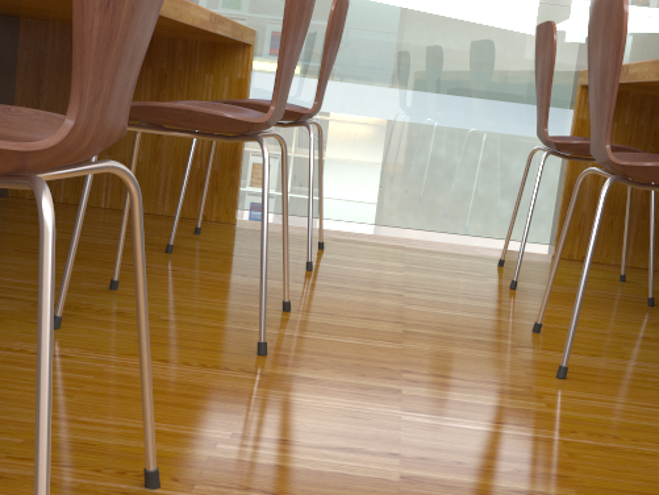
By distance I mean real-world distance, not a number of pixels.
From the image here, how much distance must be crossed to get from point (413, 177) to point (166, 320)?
176 centimetres

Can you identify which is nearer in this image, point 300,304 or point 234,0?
point 300,304

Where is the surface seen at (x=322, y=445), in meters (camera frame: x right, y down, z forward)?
(-0.01, 0.26, 1.53)

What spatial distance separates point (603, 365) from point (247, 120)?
832mm

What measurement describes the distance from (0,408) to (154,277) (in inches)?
43.0

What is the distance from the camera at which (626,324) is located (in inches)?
106

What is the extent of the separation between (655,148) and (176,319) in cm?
207

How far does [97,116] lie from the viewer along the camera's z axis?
1019 millimetres

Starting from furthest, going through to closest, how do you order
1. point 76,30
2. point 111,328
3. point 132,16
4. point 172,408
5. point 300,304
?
point 300,304
point 111,328
point 172,408
point 132,16
point 76,30

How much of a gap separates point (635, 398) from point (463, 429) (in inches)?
18.0

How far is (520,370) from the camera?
210 cm

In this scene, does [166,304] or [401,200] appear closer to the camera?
[166,304]

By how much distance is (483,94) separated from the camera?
148 inches

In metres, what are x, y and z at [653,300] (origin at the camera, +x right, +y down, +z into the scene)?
(0.84, 0.14, 3.01)

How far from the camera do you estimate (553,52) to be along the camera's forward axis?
297 centimetres

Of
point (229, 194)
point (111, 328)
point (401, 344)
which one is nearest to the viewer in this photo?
point (111, 328)

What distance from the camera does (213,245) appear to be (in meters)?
3.19

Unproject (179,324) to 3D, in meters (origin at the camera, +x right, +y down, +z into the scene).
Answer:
(-0.28, 0.14, 2.16)

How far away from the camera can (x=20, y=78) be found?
3.67 metres

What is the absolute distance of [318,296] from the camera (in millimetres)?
2602

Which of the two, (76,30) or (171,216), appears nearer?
(76,30)

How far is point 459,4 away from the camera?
373cm

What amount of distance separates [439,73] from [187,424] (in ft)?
7.89
